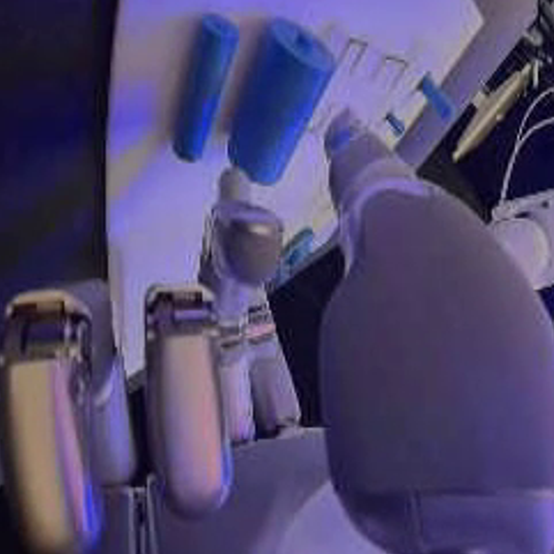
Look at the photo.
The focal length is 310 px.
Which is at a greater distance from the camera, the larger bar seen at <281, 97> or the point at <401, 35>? the point at <401, 35>
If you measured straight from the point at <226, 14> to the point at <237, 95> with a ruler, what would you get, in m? approx. 0.038 meters
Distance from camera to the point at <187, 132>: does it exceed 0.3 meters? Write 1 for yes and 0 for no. 0
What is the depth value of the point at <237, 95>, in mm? approx. 136 millimeters
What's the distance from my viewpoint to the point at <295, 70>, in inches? approx. 4.3 inches
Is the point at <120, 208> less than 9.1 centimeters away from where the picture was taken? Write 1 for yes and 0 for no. 0
